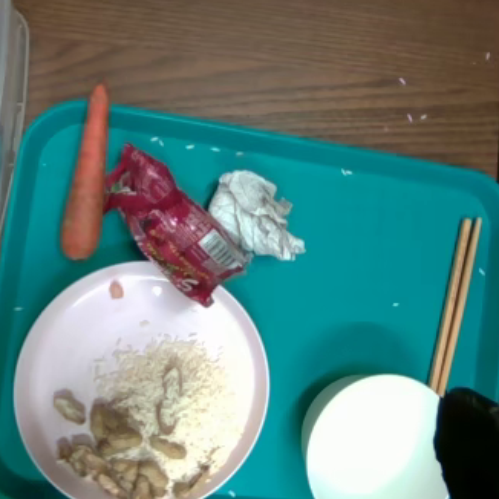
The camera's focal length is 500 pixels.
Q1. Left or right: which way must the jaws travel to line up with the plate at 89,323?
A1. That's left.

Q2. What is the projected distance from the fingertips to the plate at 89,323 along the approach direction? [centimeters]
A2. The plate at 89,323 is 23.5cm ahead.

Q3. What's the remaining forward stroke to the red wrapper? [centimeters]
A3. 26.2cm ahead.

Q4. what sideways move puts the gripper in line with the white tissue? [centimeters]
A4. 3.4cm right or so.

Q5. In the direction the fingers point, how far is the white tissue ahead of the jaws? [centimeters]
A5. 26.3cm from the fingertips.

